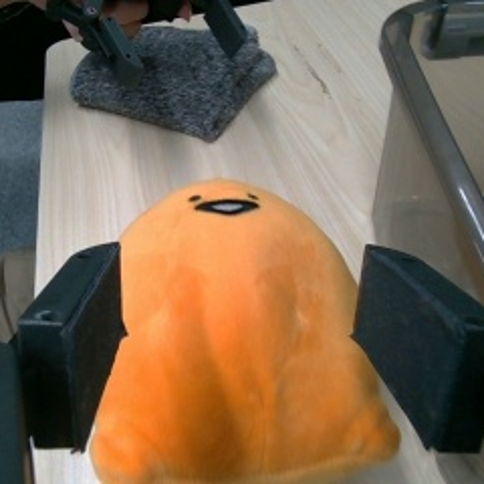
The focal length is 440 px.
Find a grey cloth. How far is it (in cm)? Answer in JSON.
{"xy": [196, 87], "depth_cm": 37.5}
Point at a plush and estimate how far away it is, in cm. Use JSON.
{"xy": [240, 402], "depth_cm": 14.3}
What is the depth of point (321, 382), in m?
0.154
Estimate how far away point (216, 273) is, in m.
0.161
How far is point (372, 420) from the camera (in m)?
0.154
